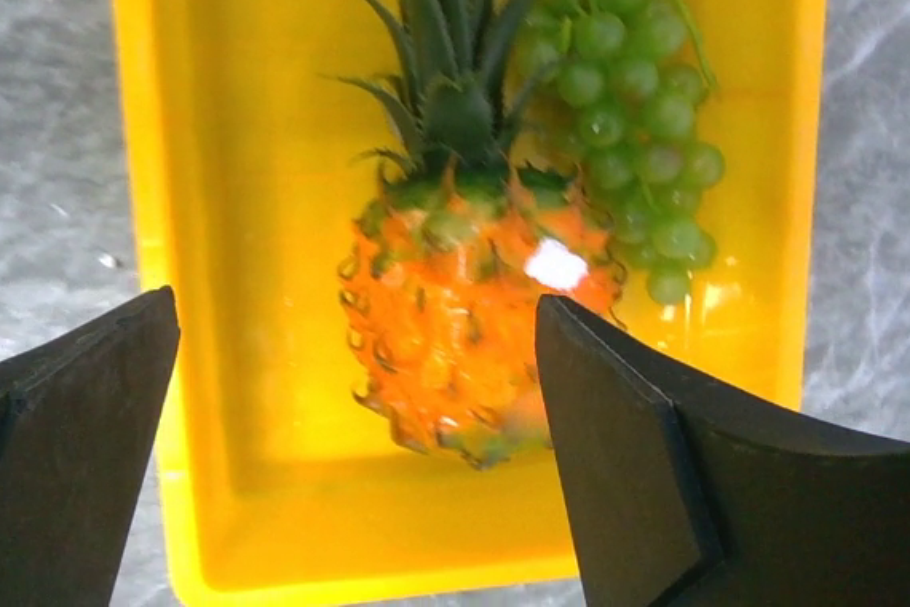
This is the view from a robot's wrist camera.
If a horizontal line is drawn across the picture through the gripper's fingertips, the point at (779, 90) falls above it.
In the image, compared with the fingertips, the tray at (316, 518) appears lower.
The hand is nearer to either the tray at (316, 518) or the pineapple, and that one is the pineapple.
